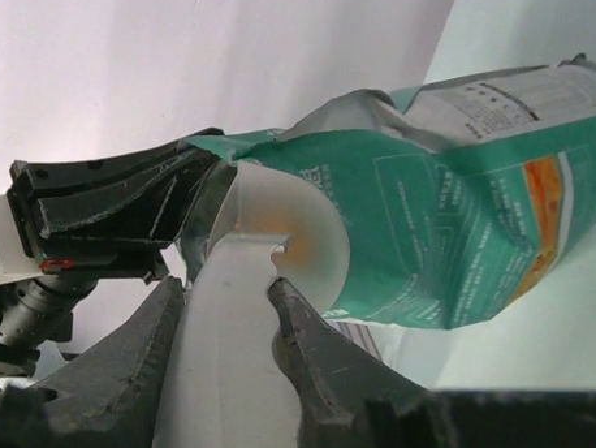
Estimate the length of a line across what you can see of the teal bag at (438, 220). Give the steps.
Physical size ≈ 16.5 cm
Edge pixels: (418, 87), (454, 328)
Apparent size = √((454 - 418)² + (328 - 87)²) = 244 px
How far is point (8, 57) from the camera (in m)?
0.765
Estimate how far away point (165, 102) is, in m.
0.819
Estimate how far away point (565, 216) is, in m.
0.362
